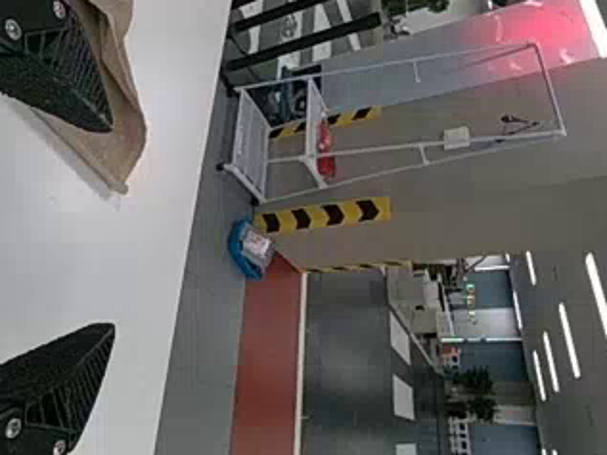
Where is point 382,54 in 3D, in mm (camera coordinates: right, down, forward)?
(501, -1119, 2712)

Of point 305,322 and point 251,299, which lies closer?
point 251,299

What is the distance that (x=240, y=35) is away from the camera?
254.5 centimetres

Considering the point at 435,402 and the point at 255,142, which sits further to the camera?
the point at 435,402

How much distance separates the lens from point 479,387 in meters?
12.135

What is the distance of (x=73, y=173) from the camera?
13.97 inches

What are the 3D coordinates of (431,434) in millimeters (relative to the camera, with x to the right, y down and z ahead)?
(2720, 4445, 9057)

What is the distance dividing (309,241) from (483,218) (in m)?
0.978

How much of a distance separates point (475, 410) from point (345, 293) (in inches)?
389.96

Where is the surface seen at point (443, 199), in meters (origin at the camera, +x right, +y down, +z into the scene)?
(0.691, -0.138, 2.123)

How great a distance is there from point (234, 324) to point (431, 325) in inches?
278.32

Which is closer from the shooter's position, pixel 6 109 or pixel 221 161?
pixel 6 109

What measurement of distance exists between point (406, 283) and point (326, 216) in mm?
4784

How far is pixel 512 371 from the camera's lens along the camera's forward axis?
39.195 feet

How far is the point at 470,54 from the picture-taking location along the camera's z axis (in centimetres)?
219.6

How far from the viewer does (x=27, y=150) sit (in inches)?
12.41

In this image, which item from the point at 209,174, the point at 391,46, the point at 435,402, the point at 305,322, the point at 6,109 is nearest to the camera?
the point at 6,109

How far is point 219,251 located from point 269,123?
1102mm

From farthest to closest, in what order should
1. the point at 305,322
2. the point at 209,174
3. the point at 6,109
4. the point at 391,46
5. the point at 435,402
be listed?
the point at 435,402 > the point at 305,322 > the point at 391,46 > the point at 209,174 > the point at 6,109

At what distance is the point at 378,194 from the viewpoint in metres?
2.271

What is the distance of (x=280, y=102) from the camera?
291.0 cm

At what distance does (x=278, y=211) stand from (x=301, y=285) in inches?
35.37

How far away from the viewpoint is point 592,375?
20.347 feet
